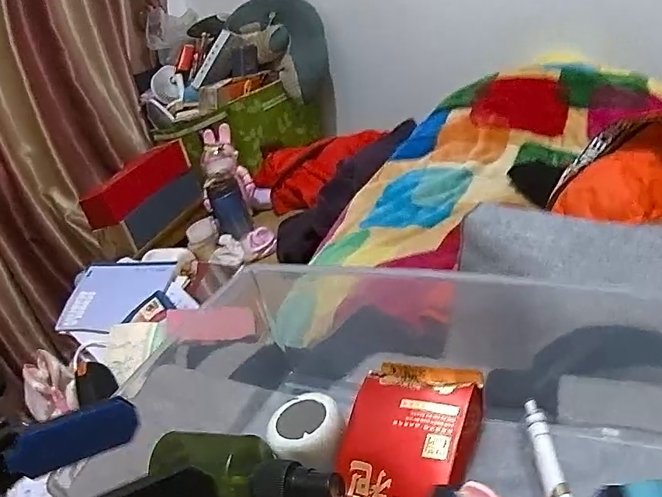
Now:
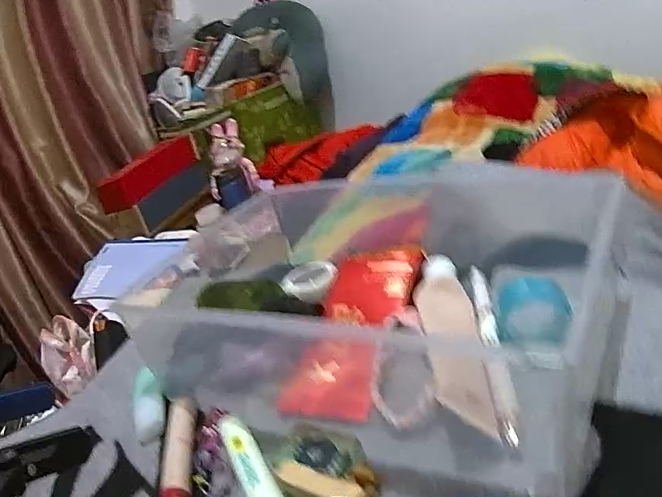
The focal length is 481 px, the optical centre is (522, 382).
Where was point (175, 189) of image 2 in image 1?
[165, 201]
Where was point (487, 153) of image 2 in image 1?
[515, 177]
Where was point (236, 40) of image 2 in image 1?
[231, 37]
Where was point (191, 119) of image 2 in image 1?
[184, 121]
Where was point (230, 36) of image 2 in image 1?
[225, 33]
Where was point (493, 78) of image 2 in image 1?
[514, 83]
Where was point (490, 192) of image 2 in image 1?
[573, 308]
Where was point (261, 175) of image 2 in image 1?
[257, 183]
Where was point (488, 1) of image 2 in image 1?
out of view
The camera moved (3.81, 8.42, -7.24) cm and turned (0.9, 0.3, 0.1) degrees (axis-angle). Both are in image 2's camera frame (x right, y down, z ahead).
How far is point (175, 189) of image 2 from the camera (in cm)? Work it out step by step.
Match in image 1: (165, 201)
Lens distortion: too large to triangulate
Estimated depth: about 95.2 cm
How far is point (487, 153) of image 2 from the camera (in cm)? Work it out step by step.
Match in image 1: (515, 177)
Lens distortion: too large to triangulate
Estimated depth: about 66.4 cm
